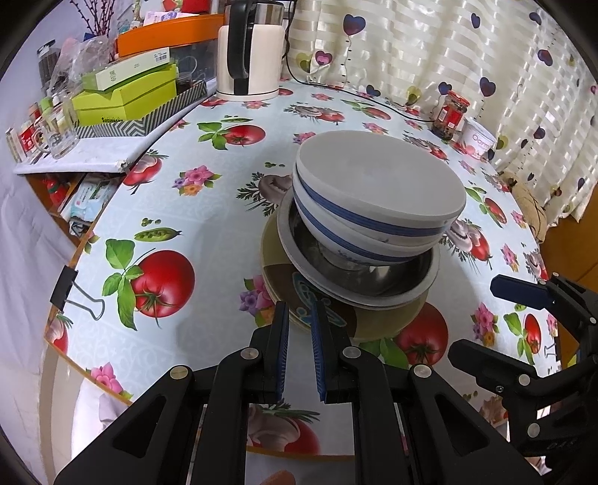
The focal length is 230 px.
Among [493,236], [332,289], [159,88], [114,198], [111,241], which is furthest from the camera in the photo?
[159,88]

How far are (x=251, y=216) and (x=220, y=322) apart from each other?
11.2 cm

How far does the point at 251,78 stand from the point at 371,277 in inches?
17.10

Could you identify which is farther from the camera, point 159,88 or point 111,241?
point 159,88

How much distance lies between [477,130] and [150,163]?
711 mm

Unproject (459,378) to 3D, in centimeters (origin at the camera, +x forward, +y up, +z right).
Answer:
(15.8, -12.6, 15.9)

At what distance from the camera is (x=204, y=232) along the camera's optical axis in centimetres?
21.4

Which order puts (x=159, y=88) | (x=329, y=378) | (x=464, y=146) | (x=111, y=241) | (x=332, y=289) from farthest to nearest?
1. (x=464, y=146)
2. (x=159, y=88)
3. (x=111, y=241)
4. (x=332, y=289)
5. (x=329, y=378)

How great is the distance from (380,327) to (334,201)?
9.8cm

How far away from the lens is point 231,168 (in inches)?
10.62

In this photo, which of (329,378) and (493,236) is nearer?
(329,378)

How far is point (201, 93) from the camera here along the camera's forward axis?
410 millimetres

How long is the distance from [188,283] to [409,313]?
18.4 centimetres

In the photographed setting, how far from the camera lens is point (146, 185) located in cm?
24.0

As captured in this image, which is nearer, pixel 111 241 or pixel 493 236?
pixel 111 241

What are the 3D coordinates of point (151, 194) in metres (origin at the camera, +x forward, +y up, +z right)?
(0.232, 0.068, -0.177)

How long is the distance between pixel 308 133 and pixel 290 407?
0.364m

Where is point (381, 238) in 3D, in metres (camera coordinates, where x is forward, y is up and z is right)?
(0.107, 0.006, 0.041)

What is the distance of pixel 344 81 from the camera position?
20.36 inches

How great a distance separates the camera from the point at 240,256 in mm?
205

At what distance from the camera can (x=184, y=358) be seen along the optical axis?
0.489 ft

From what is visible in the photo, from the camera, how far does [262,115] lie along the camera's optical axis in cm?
36.2

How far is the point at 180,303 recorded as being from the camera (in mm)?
173
